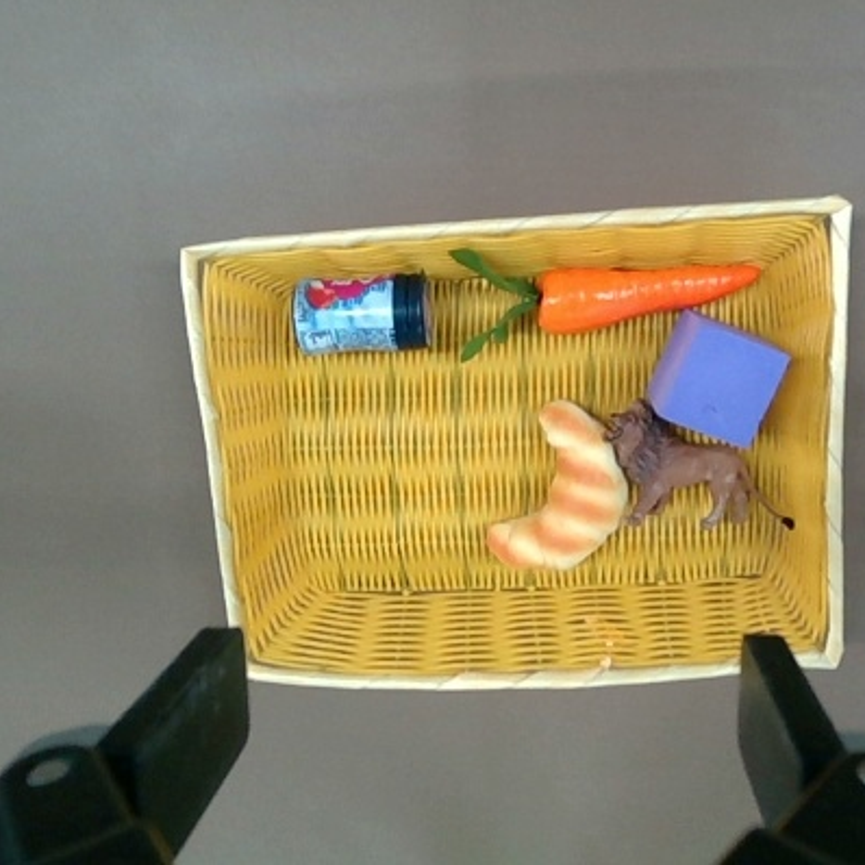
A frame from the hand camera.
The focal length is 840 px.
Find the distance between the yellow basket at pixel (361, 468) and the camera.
22.6 inches
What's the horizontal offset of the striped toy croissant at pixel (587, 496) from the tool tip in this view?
Right by 1.3 inches
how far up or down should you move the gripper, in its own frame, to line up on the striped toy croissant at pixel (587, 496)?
Down by 3.2 inches
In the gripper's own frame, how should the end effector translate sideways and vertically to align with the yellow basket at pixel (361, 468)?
Left by 4.7 inches; down by 2.8 inches
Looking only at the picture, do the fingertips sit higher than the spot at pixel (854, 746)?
Yes
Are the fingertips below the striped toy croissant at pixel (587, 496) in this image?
Yes
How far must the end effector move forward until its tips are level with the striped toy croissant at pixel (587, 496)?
14.7 inches
